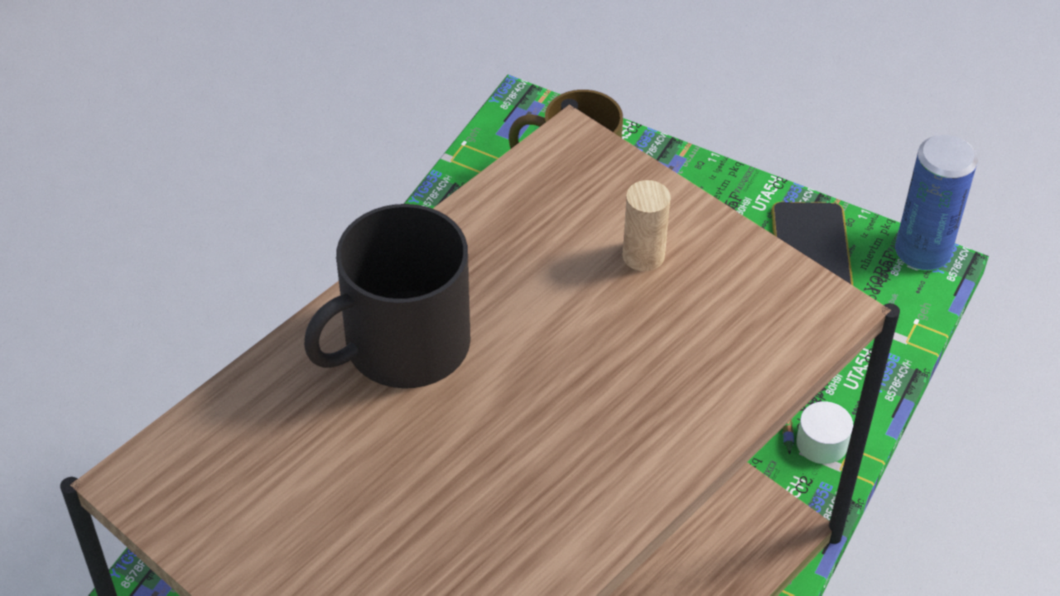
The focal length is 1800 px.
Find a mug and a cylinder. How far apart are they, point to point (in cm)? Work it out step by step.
Mug: at (399, 269), depth ~ 125.3 cm
Cylinder: at (824, 432), depth ~ 152.8 cm
Difference across the image ~ 36.7 cm
Depth difference = 152.8 - 125.3 = 27.5 cm
Total distance = sqrt(difference across the image**2 + depth difference**2) = sqrt(36.7**2 + 27.5**2) = 45.9 cm
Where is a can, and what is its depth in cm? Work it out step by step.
Location: (936, 202)
Edges: (906, 195), (964, 209)
Span in pixels = sqrt((964 - 906)**2 + (209 - 195)**2) = 60 px
True span ~ 5.3 cm
Depth = focal length * true span / span in pixels = 1800 * 5.3 / 60 = 159.0 cm
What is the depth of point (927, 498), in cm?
254.9
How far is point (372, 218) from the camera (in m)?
1.204
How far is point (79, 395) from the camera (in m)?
2.657
